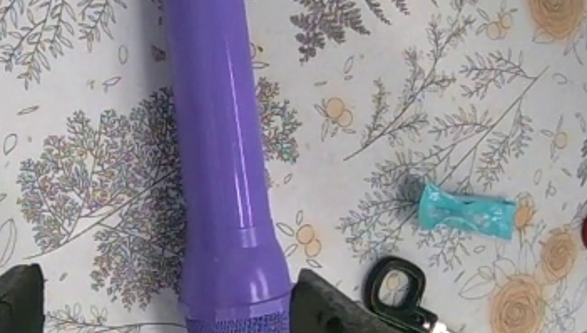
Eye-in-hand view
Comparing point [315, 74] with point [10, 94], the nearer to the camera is point [10, 94].
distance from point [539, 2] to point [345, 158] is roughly 15 cm
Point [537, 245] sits 42 cm from the camera.
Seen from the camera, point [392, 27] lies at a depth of 36 cm.
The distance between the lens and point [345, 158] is 35 cm.
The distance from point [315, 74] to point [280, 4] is 4 cm.
